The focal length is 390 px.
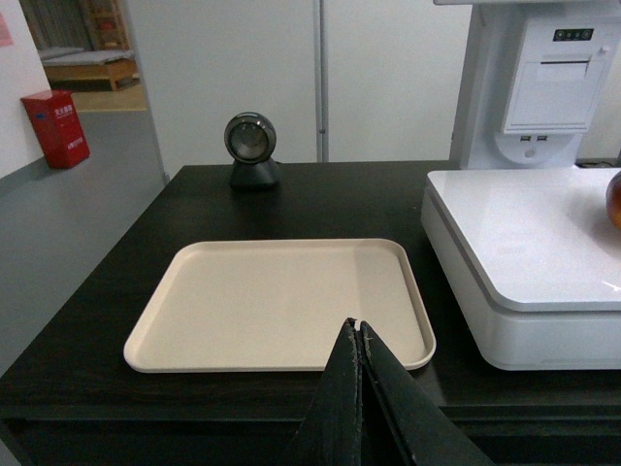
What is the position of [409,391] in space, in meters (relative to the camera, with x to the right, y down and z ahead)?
(0.017, 0.028, 0.074)

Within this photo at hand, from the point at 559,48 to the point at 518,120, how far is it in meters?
0.097

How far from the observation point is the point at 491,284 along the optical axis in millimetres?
331

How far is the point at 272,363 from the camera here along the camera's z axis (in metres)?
0.376

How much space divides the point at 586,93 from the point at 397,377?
2.027ft

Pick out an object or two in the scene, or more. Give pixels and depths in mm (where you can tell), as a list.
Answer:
- round barcode scanner (252, 145): 700 mm
- beige tray (281, 302): 452 mm
- scale (525, 242)

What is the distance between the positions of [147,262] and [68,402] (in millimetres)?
218

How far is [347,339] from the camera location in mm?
90

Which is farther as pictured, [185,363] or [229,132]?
[229,132]

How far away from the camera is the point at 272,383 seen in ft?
1.178

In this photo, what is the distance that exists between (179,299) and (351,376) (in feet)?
1.382

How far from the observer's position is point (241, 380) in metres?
0.365

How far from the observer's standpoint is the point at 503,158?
23.88 inches

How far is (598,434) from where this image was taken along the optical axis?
33.8 centimetres

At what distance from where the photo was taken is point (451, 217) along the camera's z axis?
43.2cm

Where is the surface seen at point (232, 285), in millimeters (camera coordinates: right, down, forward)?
(-107, 55, 482)

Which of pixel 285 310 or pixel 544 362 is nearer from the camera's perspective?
pixel 544 362

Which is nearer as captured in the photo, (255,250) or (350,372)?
(350,372)
